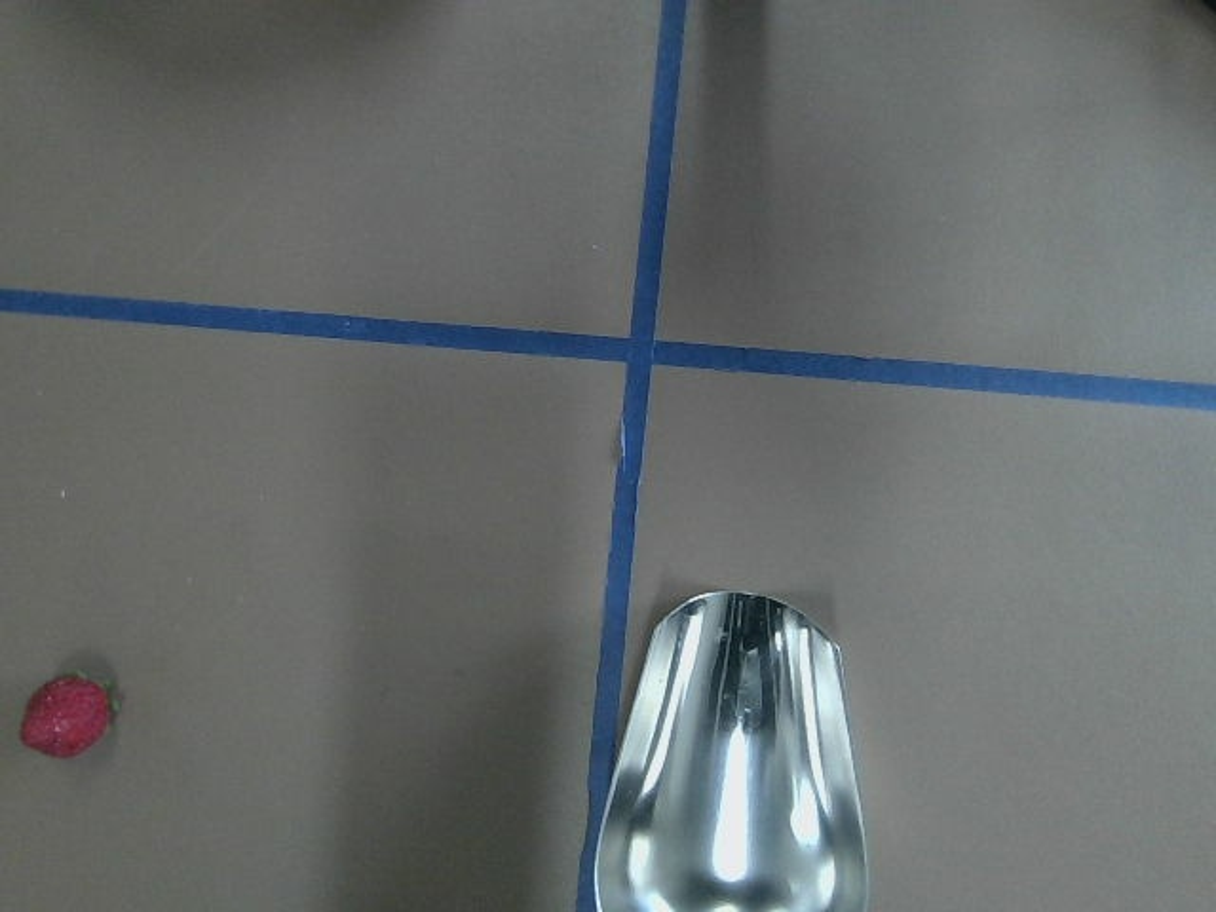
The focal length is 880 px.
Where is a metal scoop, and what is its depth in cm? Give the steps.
Location: (732, 762)
Endpoints: (620, 751), (852, 751)
Span in pixels = 852 - 620 = 232 px
True span ~ 8.9 cm
Distance from the camera = focal length * true span / span in pixels = 880 * 8.9 / 232 = 33.8 cm
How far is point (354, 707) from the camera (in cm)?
36.5
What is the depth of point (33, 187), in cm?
37.9
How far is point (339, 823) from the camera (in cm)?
36.4
